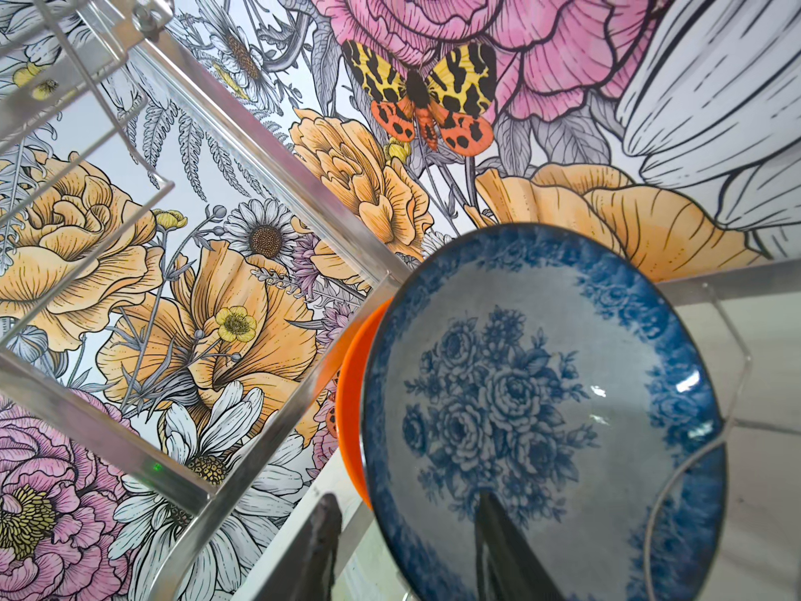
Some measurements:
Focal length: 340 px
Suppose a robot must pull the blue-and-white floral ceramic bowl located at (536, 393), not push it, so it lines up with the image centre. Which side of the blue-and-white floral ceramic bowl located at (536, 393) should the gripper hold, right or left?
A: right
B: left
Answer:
B
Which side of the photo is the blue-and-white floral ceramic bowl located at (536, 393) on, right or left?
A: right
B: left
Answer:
A
